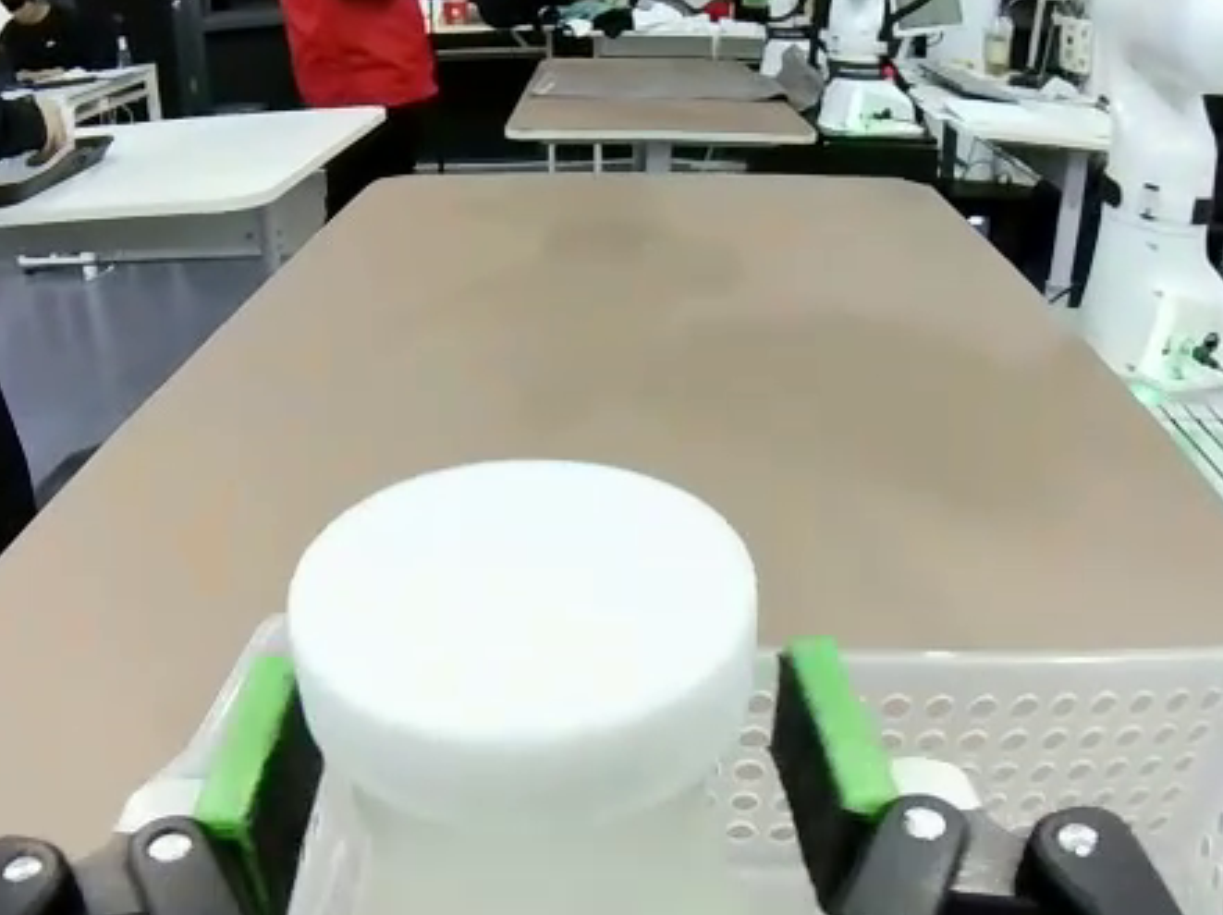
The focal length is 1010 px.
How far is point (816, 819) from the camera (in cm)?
11.1
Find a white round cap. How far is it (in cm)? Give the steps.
Location: (528, 633)
Edge pixels: (292, 640), (755, 640)
Apparent size = 755 - 292 = 463 px
True size ≈ 4.9 cm
Depth = focal length × true size / apparent size = 1010 × 4.9 / 463 = 10.7 cm
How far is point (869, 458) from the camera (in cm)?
47.5
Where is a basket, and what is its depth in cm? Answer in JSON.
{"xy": [1210, 750], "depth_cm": 23.4}
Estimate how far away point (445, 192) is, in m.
1.00
